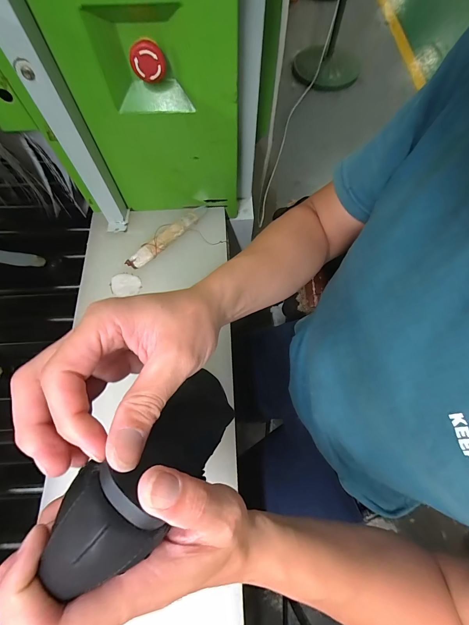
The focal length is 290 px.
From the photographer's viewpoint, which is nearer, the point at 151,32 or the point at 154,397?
the point at 154,397

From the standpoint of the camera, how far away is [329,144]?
166.7cm

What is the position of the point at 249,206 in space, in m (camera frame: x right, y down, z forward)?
(0.030, -0.206, 0.560)

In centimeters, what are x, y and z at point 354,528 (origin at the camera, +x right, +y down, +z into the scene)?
(12.0, 21.5, 28.6)

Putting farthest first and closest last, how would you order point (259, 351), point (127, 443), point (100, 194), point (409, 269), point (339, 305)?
1. point (259, 351)
2. point (100, 194)
3. point (339, 305)
4. point (409, 269)
5. point (127, 443)

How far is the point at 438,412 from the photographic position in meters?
0.22

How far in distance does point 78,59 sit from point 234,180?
0.27 metres

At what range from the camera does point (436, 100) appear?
8.64 inches

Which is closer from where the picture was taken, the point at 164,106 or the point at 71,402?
the point at 71,402

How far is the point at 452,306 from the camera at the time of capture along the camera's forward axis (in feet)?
0.67

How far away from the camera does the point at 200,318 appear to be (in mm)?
203

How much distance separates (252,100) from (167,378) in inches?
16.08

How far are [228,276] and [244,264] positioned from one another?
25 mm

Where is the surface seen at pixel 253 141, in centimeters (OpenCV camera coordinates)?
(3.1, -27.8, 46.7)

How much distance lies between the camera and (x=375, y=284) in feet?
0.85

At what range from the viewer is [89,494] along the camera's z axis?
0.14m

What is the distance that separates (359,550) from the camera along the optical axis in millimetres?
254

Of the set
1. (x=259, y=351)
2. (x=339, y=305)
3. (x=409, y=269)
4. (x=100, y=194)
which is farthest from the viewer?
(x=259, y=351)

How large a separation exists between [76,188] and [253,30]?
1.109ft

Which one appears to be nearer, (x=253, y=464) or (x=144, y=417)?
(x=144, y=417)

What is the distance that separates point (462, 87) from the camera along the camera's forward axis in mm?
203

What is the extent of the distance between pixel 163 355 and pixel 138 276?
0.31 meters

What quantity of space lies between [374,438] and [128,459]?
0.858ft
